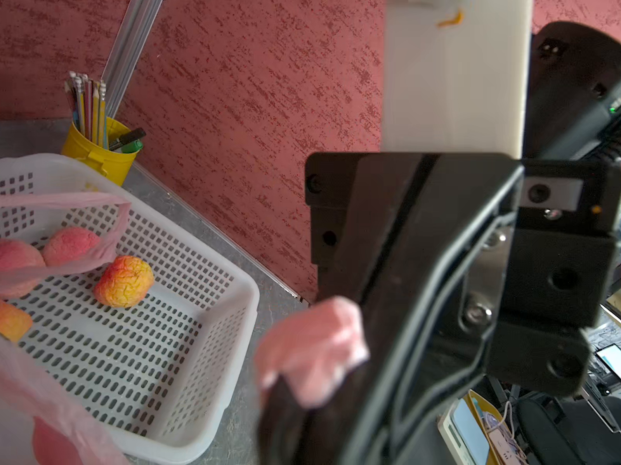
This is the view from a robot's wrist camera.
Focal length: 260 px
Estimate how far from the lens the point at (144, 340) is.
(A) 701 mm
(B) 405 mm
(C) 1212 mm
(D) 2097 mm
(B) 405 mm
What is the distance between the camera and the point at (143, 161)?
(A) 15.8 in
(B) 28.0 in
(B) 28.0 in
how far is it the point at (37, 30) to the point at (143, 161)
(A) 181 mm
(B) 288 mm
(B) 288 mm
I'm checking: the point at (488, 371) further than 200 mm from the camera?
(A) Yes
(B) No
(B) No
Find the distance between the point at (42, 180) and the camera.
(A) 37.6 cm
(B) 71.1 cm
(A) 37.6 cm
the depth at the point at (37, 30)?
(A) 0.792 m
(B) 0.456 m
(B) 0.456 m
